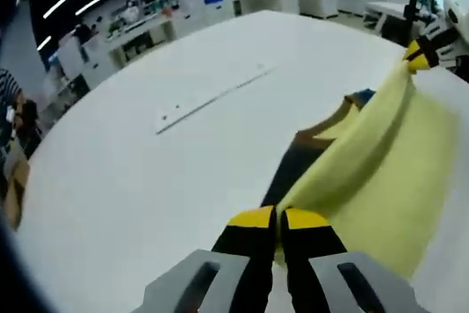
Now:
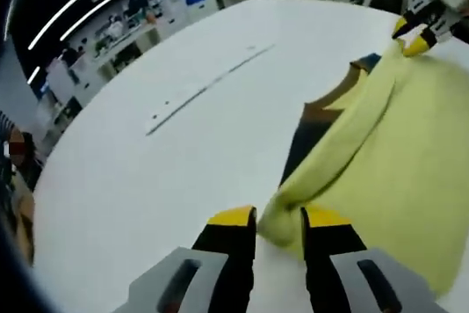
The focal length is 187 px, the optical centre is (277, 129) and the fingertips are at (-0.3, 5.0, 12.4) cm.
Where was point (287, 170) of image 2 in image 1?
[272, 190]
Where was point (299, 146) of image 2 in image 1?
[287, 168]
